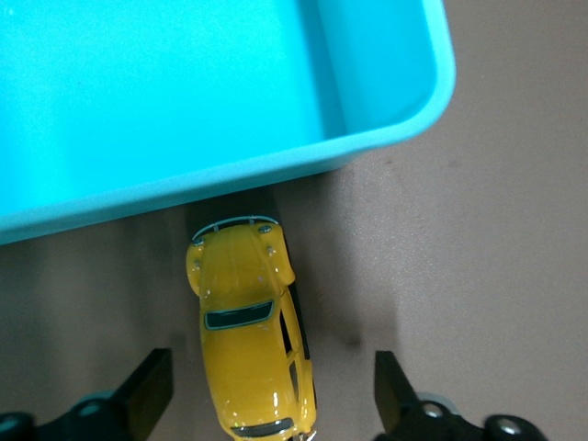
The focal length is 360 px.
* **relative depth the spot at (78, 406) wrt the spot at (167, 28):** -0.071 m
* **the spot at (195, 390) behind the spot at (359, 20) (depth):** 0.062 m
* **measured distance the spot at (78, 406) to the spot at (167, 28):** 0.167 m
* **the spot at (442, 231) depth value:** 0.174 m
